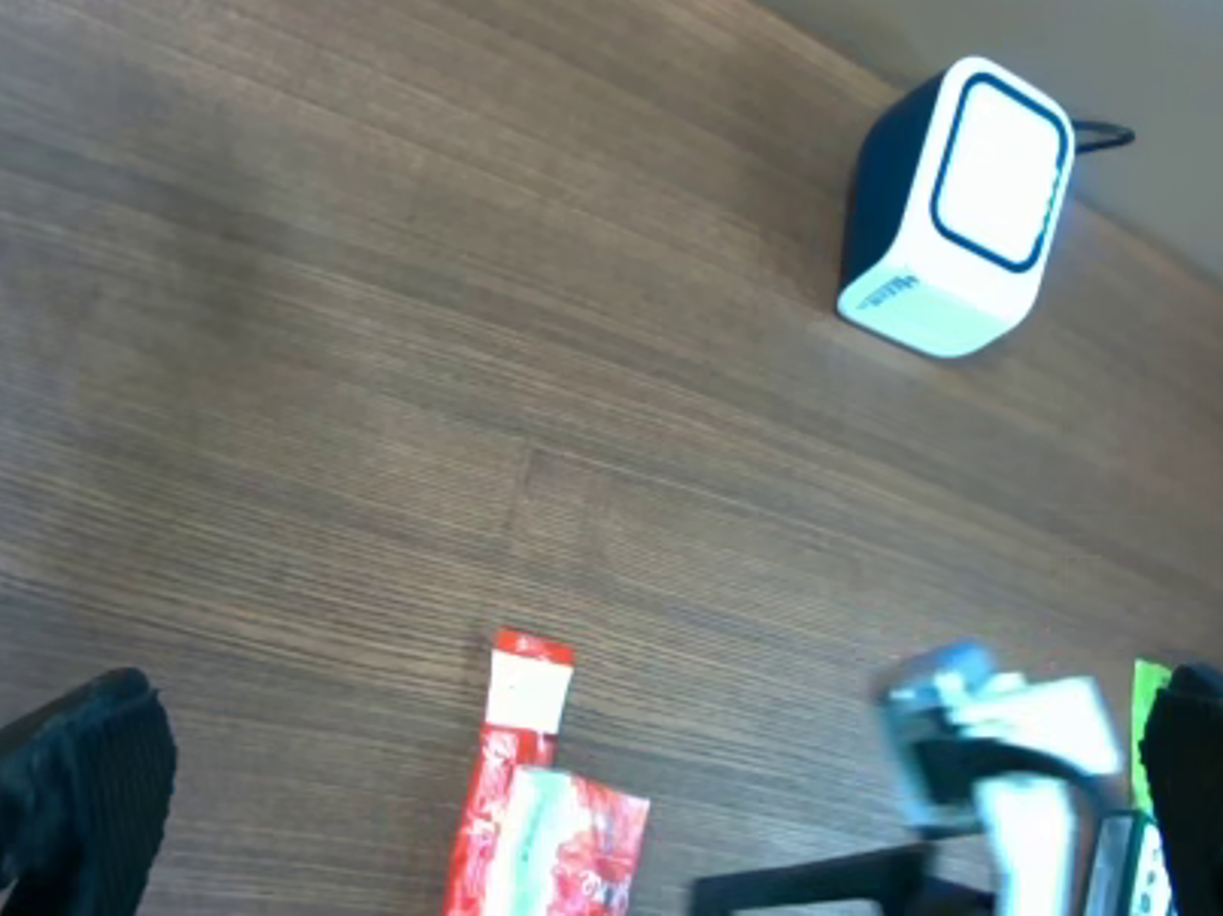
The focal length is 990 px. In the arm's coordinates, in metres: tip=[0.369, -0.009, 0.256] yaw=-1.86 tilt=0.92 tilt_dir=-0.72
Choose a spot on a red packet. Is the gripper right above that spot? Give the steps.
Red packet: pixel (529, 659)
Where the gripper would land: (257, 725)
Offset right in the image ≈ 0.093 m
Offset up in the image ≈ 0.025 m
Image right, in the arm's axes = (cos(yaw), sin(yaw)) = (cos(-1.86), sin(-1.86)) = (-0.285, -0.958)
Image up, in the arm's axes = (-sin(yaw), cos(yaw)) = (0.958, -0.285)
Move = offset right × image right + offset up × image up = 0.093 × (-0.285, -0.958) + 0.025 × (0.958, -0.285) = (-0.003, -0.096) m
Goal = tip + move = (0.369, -0.009) + (-0.003, -0.096) = (0.366, -0.105) m
Length of the move = √((-0.003)² + (-0.096)²) = 0.096 m
Lined up (within 0.02 m)? 0.096 ≥ 0.02, so no
